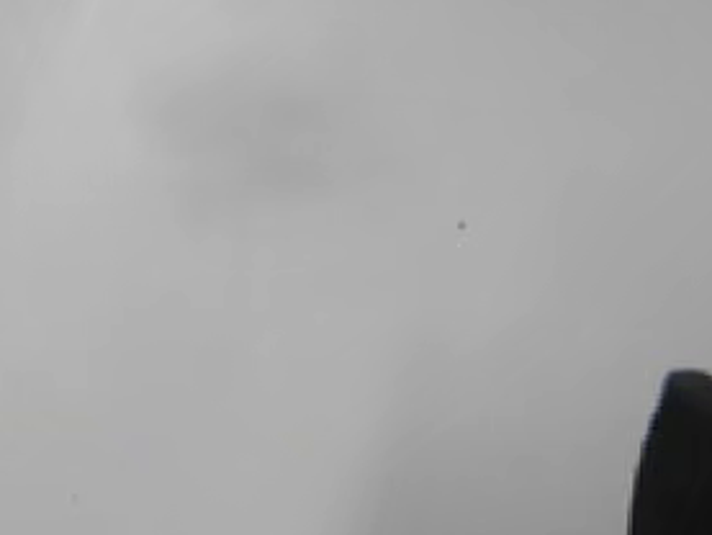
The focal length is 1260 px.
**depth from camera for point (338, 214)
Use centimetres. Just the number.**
28.9

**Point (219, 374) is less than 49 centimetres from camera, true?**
yes

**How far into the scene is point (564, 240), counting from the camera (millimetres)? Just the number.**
287

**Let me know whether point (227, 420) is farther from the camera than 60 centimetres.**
no

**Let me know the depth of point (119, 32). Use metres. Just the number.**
0.292

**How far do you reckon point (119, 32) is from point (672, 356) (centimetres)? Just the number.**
14.6

